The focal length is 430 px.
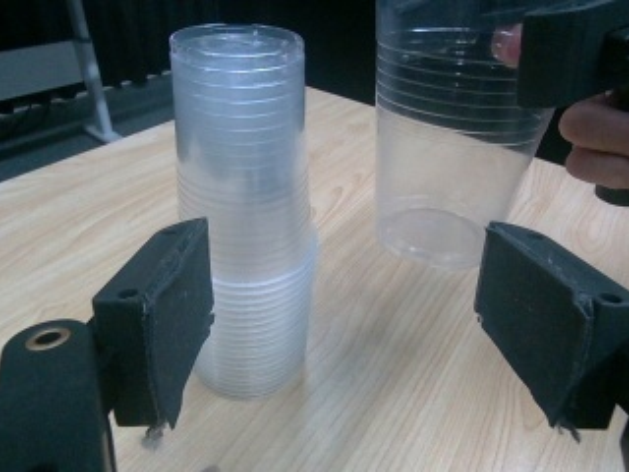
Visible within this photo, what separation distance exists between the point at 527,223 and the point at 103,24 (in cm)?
229.0

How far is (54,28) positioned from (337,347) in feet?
6.873

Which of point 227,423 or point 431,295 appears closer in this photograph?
point 227,423

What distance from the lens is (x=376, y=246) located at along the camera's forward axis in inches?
14.36

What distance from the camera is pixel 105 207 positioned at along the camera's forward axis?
1.252 ft

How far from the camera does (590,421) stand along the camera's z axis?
75mm

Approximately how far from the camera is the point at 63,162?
0.439m

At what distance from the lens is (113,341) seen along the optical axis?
68mm

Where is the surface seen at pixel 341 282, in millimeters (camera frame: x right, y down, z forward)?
(20, 35, 326)

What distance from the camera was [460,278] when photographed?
1.116 ft

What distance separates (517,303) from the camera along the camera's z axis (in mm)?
88

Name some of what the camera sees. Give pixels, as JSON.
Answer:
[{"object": "single clear cup", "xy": [455, 126]}]

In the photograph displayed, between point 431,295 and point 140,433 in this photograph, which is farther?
point 431,295

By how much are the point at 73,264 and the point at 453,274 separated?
0.295 metres

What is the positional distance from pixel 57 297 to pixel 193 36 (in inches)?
8.76

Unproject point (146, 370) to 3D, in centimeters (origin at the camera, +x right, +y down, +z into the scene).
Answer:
(-2.8, 2.2, 6.9)

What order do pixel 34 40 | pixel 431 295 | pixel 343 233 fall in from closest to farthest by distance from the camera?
pixel 431 295 < pixel 343 233 < pixel 34 40

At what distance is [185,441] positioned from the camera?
221 millimetres
